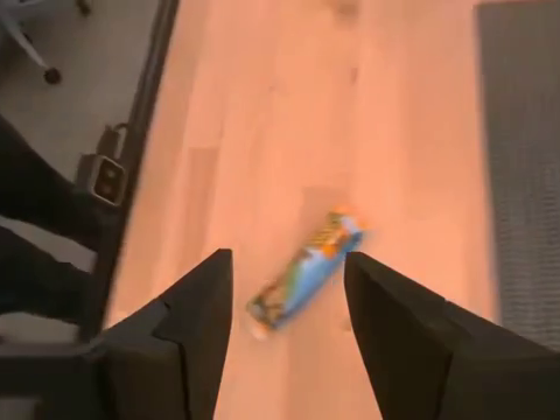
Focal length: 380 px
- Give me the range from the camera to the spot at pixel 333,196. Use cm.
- I'd estimate 36.5 centimetres.
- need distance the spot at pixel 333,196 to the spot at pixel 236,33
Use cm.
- I'd say 25.1 centimetres.
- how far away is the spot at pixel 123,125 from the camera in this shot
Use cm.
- It's roughly 44.1 centimetres from the lens.
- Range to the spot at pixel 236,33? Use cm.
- Maybe 46.2 centimetres.
